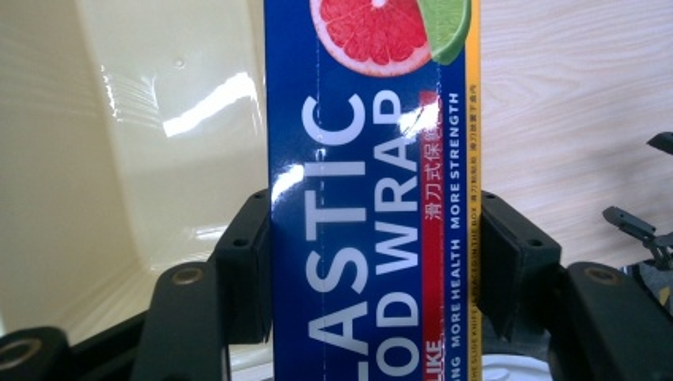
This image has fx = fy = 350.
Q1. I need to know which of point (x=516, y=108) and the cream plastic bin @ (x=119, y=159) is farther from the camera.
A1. point (x=516, y=108)

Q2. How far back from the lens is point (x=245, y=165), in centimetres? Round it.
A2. 32 cm

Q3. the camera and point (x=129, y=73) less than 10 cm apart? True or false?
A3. false

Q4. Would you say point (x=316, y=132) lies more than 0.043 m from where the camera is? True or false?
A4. true

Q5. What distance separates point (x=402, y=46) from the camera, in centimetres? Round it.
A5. 8 cm

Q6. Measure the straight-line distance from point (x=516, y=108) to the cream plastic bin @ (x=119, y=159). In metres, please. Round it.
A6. 0.40 m

